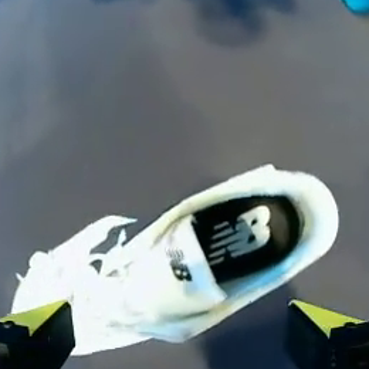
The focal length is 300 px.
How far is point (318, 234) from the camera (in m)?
0.160
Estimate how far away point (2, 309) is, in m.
0.290
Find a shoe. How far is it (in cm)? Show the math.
Location: (132, 283)
Edges: (160, 216), (198, 334)
Apparent size = sqrt((198 - 160)**2 + (334 - 216)**2) = 124 px
True size ~ 7.7 cm
Depth = focal length * true size / apparent size = 300 * 7.7 / 124 = 18.6 cm
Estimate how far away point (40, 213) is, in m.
0.291
